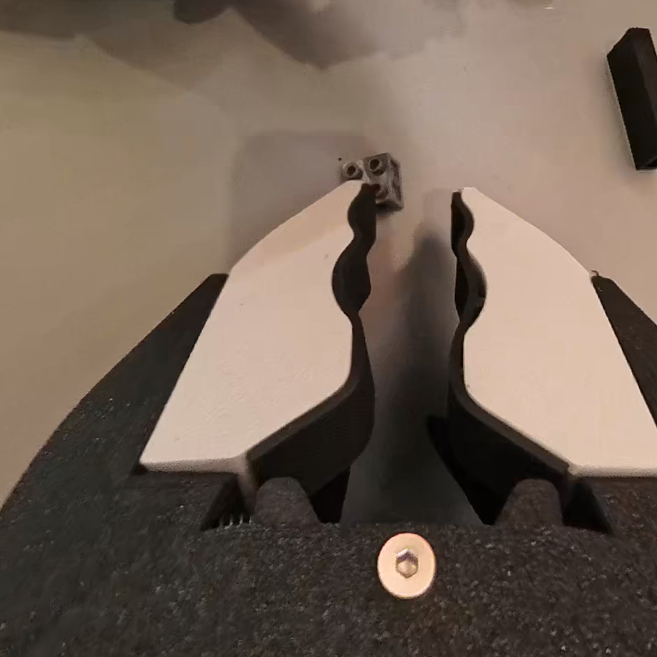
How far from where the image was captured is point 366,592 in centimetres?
5.4

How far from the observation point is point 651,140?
13.9 cm

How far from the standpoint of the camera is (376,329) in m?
0.147

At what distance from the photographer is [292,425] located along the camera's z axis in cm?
7.2

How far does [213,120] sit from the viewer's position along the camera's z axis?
0.154 meters

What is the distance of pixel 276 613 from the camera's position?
0.054m

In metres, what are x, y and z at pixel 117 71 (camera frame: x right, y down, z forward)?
(-0.066, -0.084, 0.156)

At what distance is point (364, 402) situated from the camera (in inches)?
3.18

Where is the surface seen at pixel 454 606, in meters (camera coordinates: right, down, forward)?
(0.013, 0.025, 0.052)

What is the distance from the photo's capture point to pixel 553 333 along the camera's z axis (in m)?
0.078

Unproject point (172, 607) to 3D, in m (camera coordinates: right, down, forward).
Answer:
(-0.013, 0.025, 0.056)

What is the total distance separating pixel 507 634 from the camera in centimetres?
4.9
